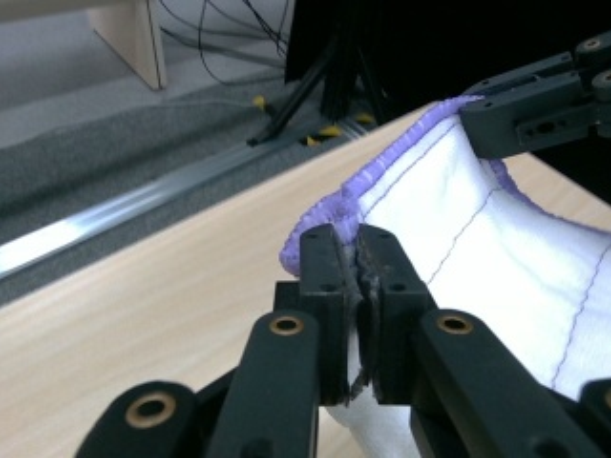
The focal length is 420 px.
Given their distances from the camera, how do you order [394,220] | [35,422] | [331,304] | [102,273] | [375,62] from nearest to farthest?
[331,304] < [394,220] < [35,422] < [102,273] < [375,62]

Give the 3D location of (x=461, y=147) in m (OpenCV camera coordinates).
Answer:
(0.059, -0.031, 0.155)

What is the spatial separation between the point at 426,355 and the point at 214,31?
208.6 centimetres

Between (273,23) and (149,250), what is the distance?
1.81 meters

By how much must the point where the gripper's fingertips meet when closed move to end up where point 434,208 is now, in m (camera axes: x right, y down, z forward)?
(0.034, -0.015, 0.033)

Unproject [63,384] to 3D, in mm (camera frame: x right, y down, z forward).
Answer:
(-160, 103, 275)

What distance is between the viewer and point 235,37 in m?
1.86

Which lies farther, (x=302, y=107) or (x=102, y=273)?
(x=302, y=107)

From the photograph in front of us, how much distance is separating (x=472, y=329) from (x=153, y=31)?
1.58 m

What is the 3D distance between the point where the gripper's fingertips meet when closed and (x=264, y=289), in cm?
23.4

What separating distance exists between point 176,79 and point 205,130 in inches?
12.96

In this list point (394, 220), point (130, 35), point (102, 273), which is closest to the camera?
point (394, 220)

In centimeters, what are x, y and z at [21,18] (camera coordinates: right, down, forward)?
(-79.2, -59.0, 116.2)

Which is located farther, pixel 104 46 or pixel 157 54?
pixel 104 46

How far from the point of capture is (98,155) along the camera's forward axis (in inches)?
51.38

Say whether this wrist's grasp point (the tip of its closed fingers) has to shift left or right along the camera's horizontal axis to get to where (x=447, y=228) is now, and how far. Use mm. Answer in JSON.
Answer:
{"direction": "right", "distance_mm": 40}

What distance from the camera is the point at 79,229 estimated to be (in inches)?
43.53

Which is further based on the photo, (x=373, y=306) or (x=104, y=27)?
(x=104, y=27)

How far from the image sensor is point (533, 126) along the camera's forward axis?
144mm

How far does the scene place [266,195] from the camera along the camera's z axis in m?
0.41

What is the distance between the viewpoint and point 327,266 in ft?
0.28

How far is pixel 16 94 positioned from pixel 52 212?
1.953 feet

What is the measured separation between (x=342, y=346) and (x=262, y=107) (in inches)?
61.93

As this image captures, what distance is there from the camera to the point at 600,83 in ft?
0.42

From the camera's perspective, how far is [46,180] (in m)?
1.21

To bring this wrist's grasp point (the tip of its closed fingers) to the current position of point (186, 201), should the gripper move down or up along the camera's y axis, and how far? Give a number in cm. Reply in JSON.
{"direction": "up", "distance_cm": 9.0}

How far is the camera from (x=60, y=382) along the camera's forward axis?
27.5cm
